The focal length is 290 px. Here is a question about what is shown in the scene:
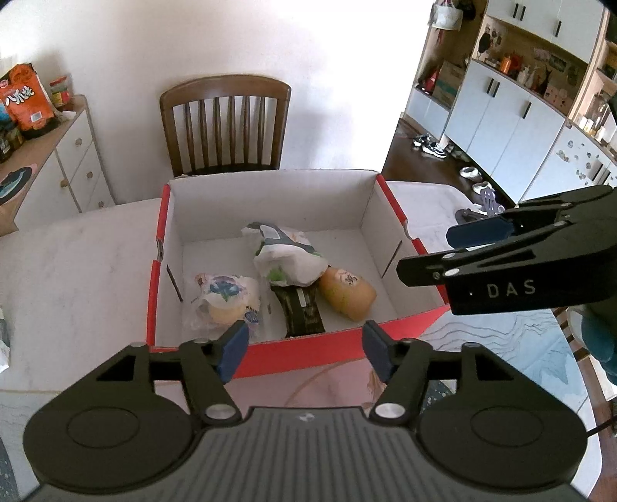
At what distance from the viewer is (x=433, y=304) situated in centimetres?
27.5

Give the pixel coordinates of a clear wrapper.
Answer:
(347, 294)

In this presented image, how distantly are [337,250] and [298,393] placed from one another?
0.207 metres

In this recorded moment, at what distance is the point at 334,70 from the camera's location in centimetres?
92.5

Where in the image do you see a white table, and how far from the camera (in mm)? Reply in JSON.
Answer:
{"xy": [77, 263], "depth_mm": 328}

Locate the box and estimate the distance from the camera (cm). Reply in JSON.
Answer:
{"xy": [270, 353], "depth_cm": 22.5}

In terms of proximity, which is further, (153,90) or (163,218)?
(153,90)

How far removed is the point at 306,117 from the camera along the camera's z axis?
1.064 meters

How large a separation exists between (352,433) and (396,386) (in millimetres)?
23

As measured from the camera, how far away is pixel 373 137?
4.094 feet

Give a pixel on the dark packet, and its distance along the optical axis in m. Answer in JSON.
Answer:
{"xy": [301, 313], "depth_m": 0.306}

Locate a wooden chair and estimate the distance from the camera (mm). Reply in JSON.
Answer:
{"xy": [226, 124], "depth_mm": 923}

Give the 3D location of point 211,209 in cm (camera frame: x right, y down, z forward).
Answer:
(-12.3, -6.2, 34.9)

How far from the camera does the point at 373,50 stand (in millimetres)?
884

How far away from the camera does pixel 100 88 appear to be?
645mm

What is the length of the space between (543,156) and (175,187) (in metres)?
2.176

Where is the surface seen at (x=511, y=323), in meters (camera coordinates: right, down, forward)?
(0.332, 0.105, 0.372)

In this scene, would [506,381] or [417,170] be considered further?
[417,170]

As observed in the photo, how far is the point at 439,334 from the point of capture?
349 millimetres

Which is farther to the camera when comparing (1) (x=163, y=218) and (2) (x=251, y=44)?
(2) (x=251, y=44)

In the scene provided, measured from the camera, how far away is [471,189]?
2.021m

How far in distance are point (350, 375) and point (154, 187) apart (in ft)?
3.609
